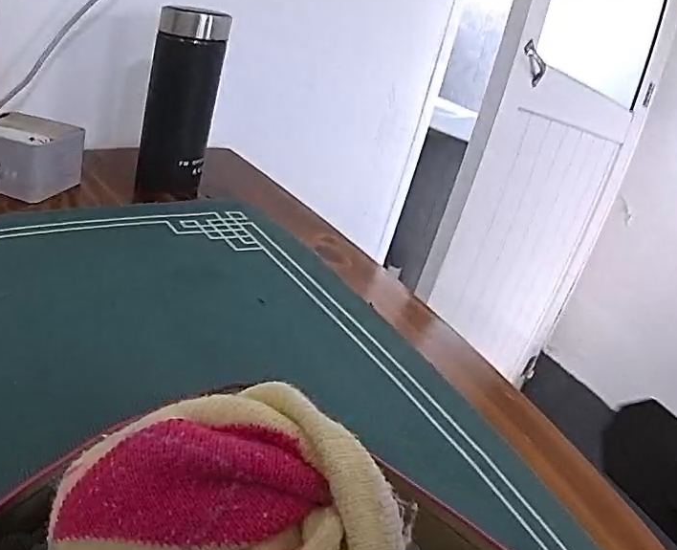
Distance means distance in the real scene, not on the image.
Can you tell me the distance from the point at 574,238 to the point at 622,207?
8.23 inches

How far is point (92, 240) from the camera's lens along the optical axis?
0.45m

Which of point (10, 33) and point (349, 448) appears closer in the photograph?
point (349, 448)

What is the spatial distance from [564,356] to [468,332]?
2.041ft

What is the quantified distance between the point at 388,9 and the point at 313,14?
13.0cm

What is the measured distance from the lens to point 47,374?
303 mm

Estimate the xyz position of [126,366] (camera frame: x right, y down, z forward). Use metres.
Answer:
(-0.125, 0.053, 0.330)

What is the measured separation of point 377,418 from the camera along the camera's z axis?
0.36 metres

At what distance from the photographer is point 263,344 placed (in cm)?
39.0

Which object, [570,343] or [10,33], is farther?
[570,343]

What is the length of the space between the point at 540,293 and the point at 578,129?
1.539 feet

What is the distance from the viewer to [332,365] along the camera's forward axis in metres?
0.39

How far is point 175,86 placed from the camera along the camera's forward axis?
53.7cm

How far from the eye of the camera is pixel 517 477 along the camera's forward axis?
13.87 inches

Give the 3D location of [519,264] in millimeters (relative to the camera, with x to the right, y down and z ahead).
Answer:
(398, -35, 1255)

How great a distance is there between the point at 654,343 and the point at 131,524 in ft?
5.44

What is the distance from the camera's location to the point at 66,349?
0.33m

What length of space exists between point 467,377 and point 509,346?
1.10 metres

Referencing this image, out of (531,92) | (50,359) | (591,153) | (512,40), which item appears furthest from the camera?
(591,153)

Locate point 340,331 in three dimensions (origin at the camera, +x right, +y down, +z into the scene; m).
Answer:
(0.002, 0.042, 0.435)

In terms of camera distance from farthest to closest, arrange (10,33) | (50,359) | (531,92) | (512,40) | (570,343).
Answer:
(570,343) → (531,92) → (512,40) → (10,33) → (50,359)

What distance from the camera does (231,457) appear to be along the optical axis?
0.08 meters

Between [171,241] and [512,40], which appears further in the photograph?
[512,40]
